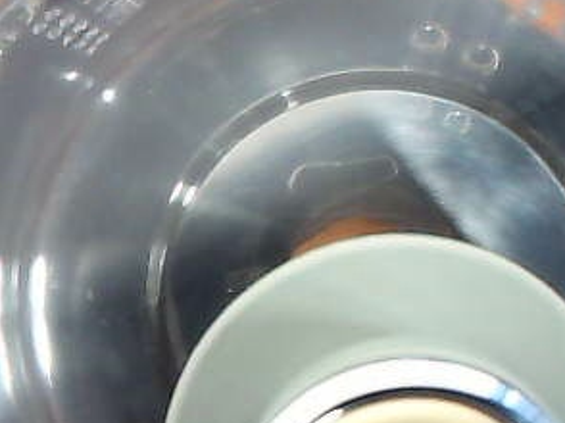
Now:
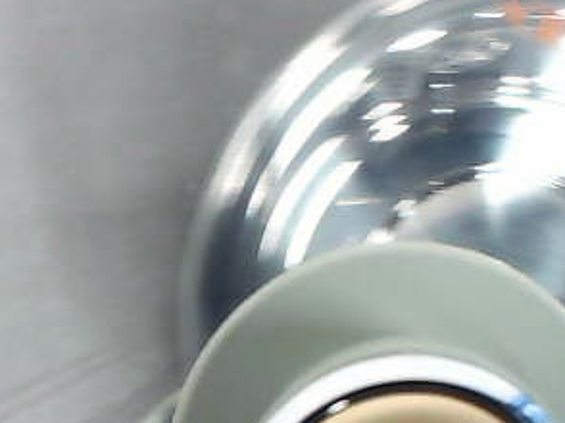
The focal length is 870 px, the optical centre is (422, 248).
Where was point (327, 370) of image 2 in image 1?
moved
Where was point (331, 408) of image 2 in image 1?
moved
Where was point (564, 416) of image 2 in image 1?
moved
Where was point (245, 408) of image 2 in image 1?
moved
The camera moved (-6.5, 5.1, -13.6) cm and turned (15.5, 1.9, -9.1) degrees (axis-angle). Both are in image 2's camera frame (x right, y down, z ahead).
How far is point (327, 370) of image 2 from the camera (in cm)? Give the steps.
Same point in image 1: it moved, so can't triangulate
Depth ≈ 9.9 cm
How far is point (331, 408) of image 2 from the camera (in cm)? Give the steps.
Same point in image 1: it moved, so can't triangulate
Depth ≈ 9.6 cm
